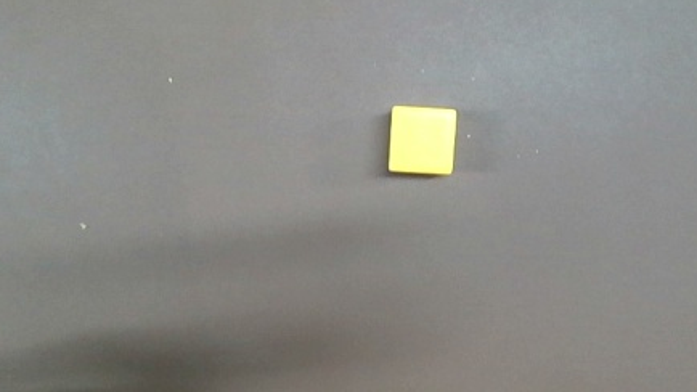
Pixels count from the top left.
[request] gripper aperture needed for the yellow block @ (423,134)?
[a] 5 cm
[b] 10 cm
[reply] [a] 5 cm
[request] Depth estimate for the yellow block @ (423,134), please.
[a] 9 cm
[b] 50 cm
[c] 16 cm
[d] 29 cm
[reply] [b] 50 cm
